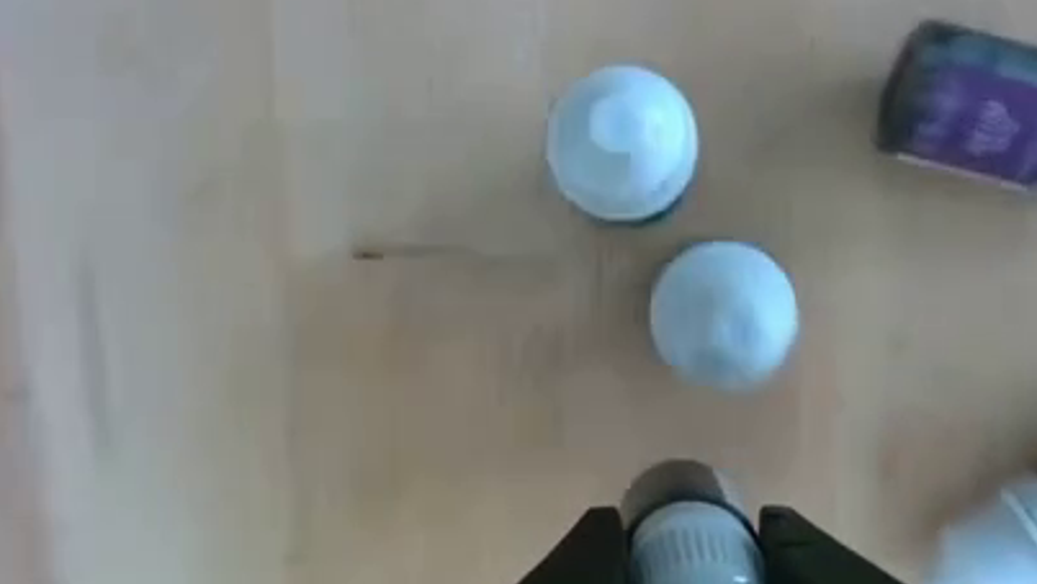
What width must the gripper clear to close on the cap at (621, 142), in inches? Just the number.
0.7
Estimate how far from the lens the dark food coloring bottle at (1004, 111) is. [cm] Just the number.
10.9
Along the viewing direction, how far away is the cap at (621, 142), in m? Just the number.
0.088
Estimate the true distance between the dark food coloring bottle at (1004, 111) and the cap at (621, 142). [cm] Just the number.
5.5
